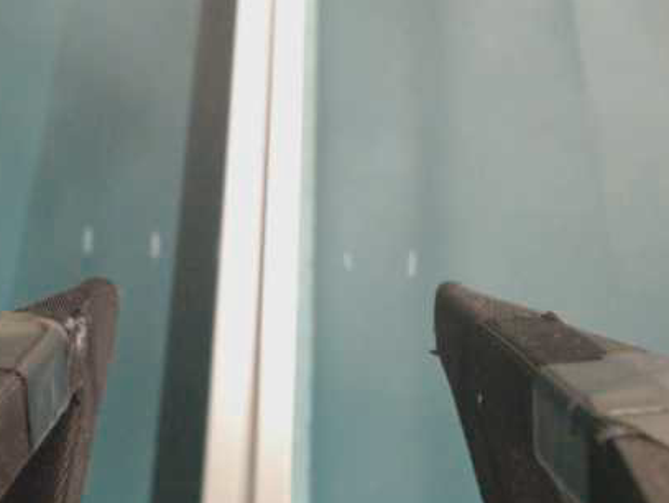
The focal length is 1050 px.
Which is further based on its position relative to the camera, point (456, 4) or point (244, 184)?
point (456, 4)

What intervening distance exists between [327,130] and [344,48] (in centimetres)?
6.0

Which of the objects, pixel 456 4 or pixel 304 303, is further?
pixel 456 4

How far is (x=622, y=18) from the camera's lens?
0.602 m

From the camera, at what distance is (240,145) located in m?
0.483

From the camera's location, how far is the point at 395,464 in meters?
0.433

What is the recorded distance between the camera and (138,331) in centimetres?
45.3

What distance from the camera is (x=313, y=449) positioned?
0.433m

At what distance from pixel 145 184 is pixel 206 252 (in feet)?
0.158

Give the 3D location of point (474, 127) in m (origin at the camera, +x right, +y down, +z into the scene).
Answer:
(0.072, -0.064, 0.543)

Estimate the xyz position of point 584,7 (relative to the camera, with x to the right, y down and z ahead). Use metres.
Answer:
(0.143, -0.140, 0.605)

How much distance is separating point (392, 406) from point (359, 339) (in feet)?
0.114

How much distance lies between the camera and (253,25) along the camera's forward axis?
20.86 inches

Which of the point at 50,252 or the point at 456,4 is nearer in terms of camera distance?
the point at 50,252

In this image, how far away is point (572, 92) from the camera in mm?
565

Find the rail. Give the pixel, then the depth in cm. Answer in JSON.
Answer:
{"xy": [260, 193], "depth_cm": 46.7}

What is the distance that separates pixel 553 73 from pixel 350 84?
11.2cm

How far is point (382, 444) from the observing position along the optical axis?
0.438 meters
